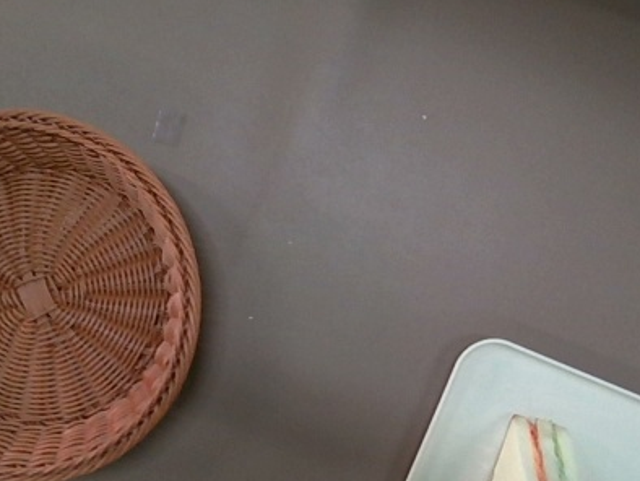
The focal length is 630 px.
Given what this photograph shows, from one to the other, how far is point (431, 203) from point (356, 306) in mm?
106

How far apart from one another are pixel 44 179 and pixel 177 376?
20.9cm

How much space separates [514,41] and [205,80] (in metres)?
0.26

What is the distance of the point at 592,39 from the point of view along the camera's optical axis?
1.765ft

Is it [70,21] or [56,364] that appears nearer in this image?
[56,364]

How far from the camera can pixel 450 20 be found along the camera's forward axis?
21.47 inches

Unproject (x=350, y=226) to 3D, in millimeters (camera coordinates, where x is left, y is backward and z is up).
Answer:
(-25, -536, 11)

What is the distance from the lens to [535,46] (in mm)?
540

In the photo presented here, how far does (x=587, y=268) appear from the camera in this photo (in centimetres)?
52.4

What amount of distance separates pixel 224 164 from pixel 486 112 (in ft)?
0.74

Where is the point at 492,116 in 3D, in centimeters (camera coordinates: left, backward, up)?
(-14.4, -53.7, 10.3)

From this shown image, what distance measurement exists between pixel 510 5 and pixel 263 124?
9.00 inches

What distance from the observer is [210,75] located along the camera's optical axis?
1.812 ft

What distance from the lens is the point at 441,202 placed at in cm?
53.4

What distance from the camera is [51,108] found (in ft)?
1.83

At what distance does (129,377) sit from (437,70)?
0.37 metres

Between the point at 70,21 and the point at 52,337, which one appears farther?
the point at 70,21

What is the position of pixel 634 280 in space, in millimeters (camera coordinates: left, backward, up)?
(-261, -521, -34)

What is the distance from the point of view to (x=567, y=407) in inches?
20.24

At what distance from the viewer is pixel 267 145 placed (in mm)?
545

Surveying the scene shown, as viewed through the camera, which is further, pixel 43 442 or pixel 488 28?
pixel 488 28
